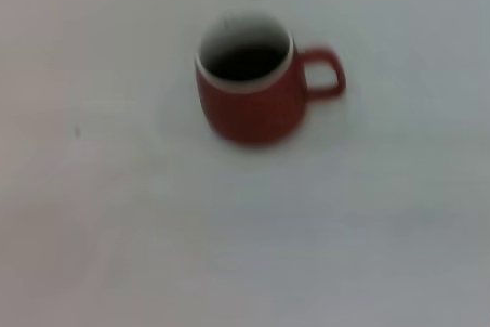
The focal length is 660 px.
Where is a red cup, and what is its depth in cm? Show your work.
Position in the image: (248, 106)
Opposite edges: (221, 24), (299, 124)
Span in the image = sqrt((299 - 221)^2 + (124 - 24)^2) = 127 px
True span: about 11.2 cm
Depth = focal length * true span / span in the image = 660 * 11.2 / 127 = 58.2 cm
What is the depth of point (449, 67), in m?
0.66
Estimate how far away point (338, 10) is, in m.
0.69
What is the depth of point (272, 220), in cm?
56.2
